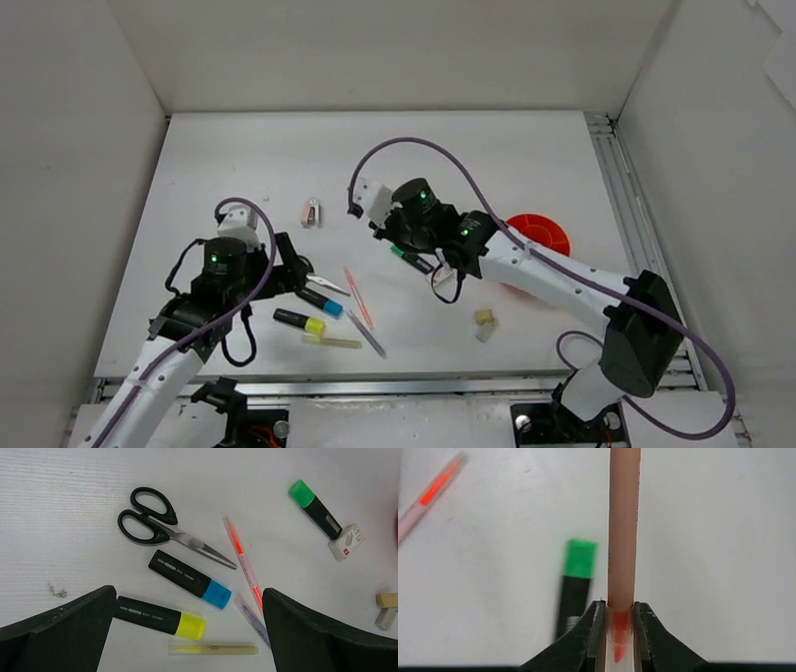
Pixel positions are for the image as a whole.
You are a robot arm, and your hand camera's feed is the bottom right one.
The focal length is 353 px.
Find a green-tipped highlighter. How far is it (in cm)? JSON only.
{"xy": [577, 562], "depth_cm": 30.4}
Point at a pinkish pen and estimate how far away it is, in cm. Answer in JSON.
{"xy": [623, 498], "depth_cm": 12.2}
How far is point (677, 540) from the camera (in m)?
0.350
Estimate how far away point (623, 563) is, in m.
0.129
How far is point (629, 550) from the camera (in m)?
0.128
